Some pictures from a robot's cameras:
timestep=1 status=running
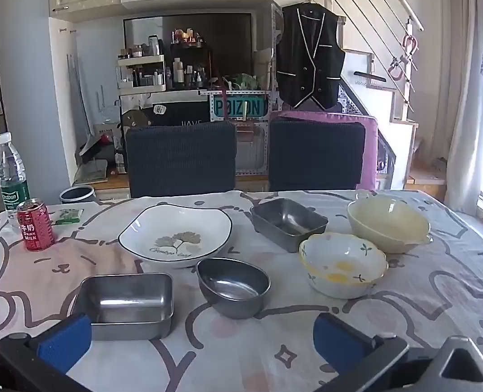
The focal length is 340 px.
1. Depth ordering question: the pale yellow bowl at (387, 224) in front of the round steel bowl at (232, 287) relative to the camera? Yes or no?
no
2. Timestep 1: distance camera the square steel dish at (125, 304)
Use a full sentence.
From the lens, the square steel dish at (125, 304) is about 463 mm away.
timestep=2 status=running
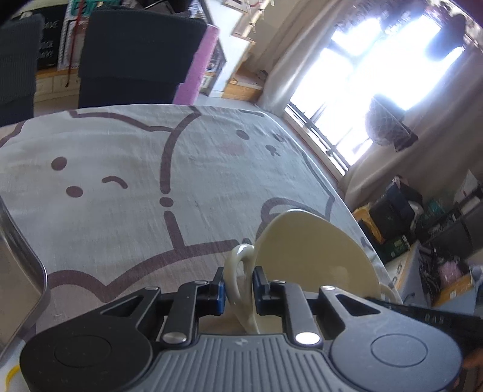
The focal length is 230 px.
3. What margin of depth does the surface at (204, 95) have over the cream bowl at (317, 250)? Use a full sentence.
The additional distance from the camera to the surface at (204, 95), beyond the cream bowl at (317, 250), is 1678 mm.
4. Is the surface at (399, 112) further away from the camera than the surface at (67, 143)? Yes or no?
yes
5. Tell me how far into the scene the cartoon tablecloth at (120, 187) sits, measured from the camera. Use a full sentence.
Along the camera's viewing axis, the cartoon tablecloth at (120, 187) is 205 mm out.
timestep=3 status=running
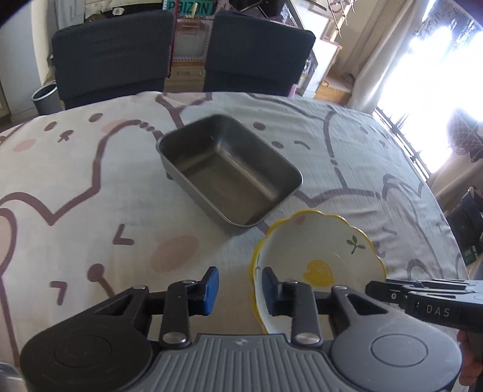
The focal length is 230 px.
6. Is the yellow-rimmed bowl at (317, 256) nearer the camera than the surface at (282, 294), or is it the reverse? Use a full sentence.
Of the yellow-rimmed bowl at (317, 256) and the surface at (282, 294), the one in front from the camera's view is the surface at (282, 294).
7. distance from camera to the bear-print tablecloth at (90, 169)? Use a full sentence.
The estimated depth of the bear-print tablecloth at (90, 169) from the camera is 229 mm.
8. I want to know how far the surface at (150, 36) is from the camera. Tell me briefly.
The camera depth at the surface at (150, 36) is 472 mm.
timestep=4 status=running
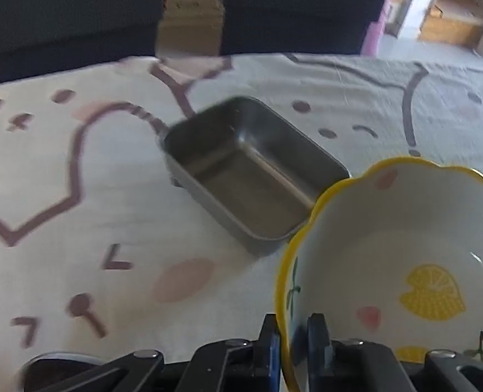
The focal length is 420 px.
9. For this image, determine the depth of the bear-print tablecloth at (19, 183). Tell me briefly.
The depth of the bear-print tablecloth at (19, 183) is 346 mm.
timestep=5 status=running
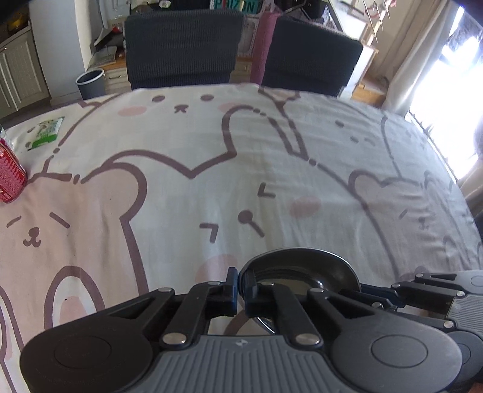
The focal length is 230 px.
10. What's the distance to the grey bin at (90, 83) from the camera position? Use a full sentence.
From the viewpoint of this photo, the grey bin at (90, 83) is 1183 mm away.
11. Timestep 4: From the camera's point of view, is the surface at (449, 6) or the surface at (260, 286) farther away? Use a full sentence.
Of the two, the surface at (260, 286) and the surface at (449, 6), the farther is the surface at (449, 6).
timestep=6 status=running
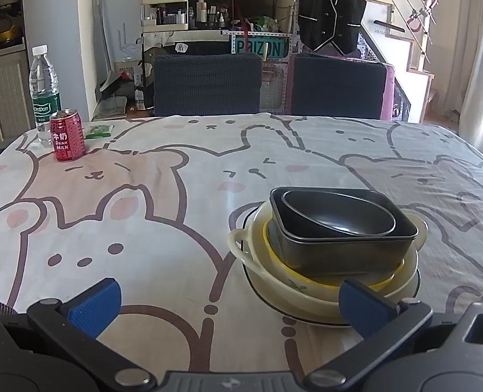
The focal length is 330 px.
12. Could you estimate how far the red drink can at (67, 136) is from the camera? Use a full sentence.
Relative to the camera, the red drink can at (67, 136) sits at a depth of 569 mm.
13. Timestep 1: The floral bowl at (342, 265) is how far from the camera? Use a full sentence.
The camera depth at the floral bowl at (342, 265) is 576 mm.
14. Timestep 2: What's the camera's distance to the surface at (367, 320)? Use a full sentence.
The surface at (367, 320) appears at a camera distance of 63 mm.
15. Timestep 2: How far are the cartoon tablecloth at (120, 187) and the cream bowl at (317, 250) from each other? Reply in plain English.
Straight-line distance, the cartoon tablecloth at (120, 187) to the cream bowl at (317, 250): 204 mm.
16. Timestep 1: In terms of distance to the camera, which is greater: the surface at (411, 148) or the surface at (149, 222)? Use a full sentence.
Checking the surface at (411, 148) against the surface at (149, 222), the farther from the camera turns out to be the surface at (411, 148).
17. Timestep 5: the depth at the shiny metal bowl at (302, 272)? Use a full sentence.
The shiny metal bowl at (302, 272) sits 194 mm from the camera.
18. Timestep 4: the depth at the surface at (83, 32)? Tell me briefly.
The depth of the surface at (83, 32) is 782 mm.
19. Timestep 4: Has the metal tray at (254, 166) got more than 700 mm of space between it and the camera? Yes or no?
no
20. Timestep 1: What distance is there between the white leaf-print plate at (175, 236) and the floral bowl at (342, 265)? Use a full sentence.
The estimated distance from the floral bowl at (342, 265) to the white leaf-print plate at (175, 236) is 325 mm.
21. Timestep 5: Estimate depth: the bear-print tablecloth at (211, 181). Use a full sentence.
The camera is separated from the bear-print tablecloth at (211, 181) by 276 mm.
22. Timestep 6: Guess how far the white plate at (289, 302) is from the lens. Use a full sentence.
The white plate at (289, 302) lies at roughly 287 mm from the camera.
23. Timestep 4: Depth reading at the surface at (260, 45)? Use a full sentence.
The z-distance from the camera to the surface at (260, 45) is 1014 mm.
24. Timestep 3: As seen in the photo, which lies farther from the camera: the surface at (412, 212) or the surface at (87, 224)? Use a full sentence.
Between the surface at (87, 224) and the surface at (412, 212), the one that lies farther from the camera is the surface at (412, 212).
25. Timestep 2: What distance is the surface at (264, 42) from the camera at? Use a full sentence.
The camera's distance to the surface at (264, 42) comes out to 2075 mm.
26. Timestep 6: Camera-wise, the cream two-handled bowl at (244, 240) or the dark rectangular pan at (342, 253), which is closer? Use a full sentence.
For the cream two-handled bowl at (244, 240) versus the dark rectangular pan at (342, 253), closer to the camera is the dark rectangular pan.
